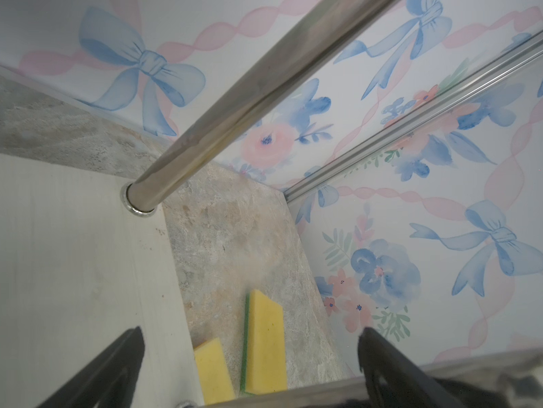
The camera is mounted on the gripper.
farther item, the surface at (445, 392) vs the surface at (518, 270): The surface at (518, 270)
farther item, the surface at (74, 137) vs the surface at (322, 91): The surface at (322, 91)
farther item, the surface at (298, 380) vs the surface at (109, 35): The surface at (298, 380)
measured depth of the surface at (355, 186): 26 in
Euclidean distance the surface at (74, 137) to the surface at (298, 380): 17 in
